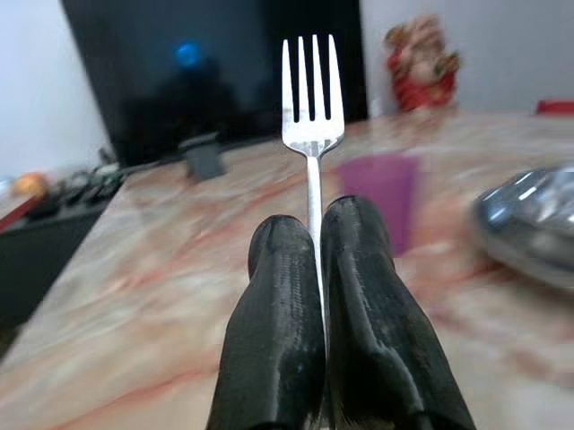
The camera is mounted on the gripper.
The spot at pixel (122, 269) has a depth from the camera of 16 in.
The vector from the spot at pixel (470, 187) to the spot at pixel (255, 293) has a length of 15 in.
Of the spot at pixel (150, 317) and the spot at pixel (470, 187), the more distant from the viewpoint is the spot at pixel (470, 187).
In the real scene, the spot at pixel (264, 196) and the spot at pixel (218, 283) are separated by 8 in, point to point.
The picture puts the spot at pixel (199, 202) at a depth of 23 in.
